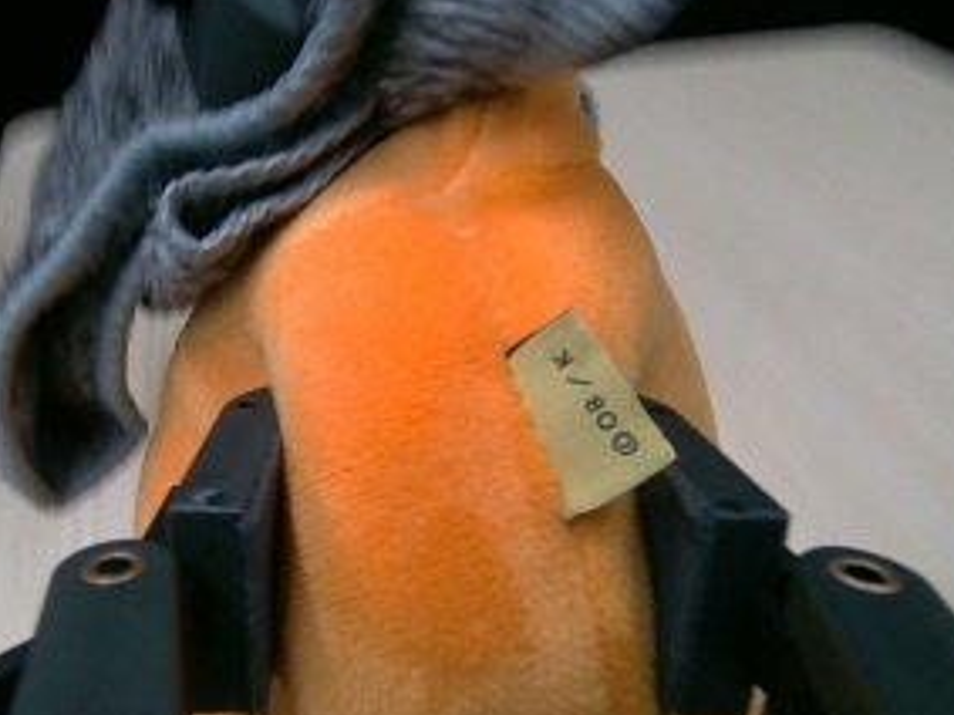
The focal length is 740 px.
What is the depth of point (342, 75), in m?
0.087
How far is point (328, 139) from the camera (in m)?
0.085
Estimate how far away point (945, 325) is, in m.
0.285
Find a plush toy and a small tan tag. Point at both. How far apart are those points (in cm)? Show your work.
Plush toy: at (369, 204), depth: about 8.5 cm
Small tan tag: at (605, 443), depth: about 7.5 cm
Offset in the image plane: about 3.6 cm
Depth offset = 8.5 - 7.5 = 1.0 cm
Straight-line distance = sqrt(offset in the image plane^2 + depth offset^2) = sqrt(3.6^2 + 1.0^2) = 3.7 cm
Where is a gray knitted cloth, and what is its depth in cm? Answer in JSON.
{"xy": [170, 180], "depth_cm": 9.9}
